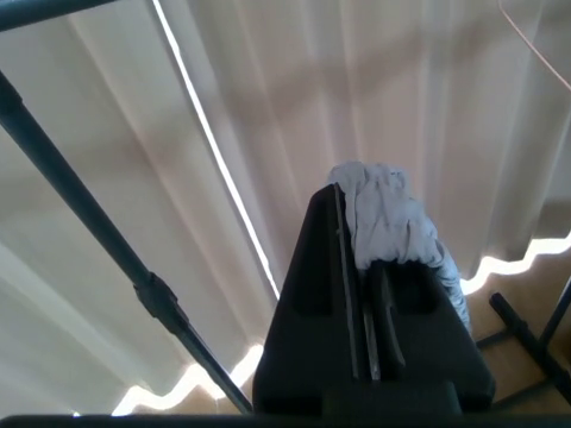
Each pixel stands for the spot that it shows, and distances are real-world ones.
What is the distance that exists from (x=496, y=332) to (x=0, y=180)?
123.1cm

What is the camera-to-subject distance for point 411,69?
27.95 inches

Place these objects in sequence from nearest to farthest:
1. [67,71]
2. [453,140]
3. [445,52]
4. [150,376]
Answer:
[67,71] → [445,52] → [453,140] → [150,376]

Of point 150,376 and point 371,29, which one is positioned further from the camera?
point 150,376

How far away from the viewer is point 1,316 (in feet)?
2.857

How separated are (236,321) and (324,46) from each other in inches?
29.20

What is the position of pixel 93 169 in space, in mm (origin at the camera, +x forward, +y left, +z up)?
(692, 327, 76)

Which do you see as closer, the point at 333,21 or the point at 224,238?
the point at 333,21

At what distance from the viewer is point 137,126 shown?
2.191ft

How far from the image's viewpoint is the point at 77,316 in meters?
0.935

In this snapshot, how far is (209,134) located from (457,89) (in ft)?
1.645

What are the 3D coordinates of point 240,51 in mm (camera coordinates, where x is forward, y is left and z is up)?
(625, 70, 259)

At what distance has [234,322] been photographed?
3.538 feet

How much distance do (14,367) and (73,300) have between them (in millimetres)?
260

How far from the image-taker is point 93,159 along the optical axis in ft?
2.228

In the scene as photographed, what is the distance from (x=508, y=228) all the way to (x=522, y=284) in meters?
0.211

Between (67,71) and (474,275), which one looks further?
(474,275)

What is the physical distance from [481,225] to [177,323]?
3.012ft

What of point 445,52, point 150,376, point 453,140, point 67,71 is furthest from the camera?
point 150,376

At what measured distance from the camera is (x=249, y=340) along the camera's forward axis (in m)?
1.148

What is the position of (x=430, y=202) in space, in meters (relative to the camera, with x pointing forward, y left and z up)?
(0.955, -0.368, 0.029)

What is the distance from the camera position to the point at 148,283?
42.5 cm

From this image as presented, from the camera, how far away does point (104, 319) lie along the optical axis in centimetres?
95.7
